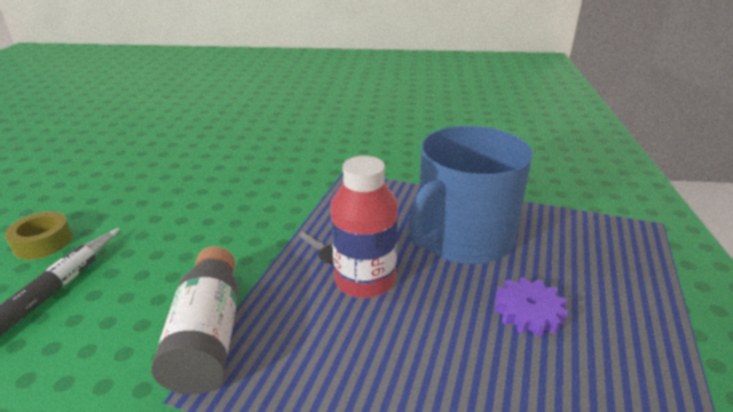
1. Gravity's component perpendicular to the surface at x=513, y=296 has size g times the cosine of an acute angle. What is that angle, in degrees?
0
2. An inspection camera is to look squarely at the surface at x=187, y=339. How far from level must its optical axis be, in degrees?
83
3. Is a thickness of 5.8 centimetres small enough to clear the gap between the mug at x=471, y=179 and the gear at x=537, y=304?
no
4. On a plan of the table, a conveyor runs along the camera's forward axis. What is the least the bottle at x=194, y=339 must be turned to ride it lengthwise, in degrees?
5
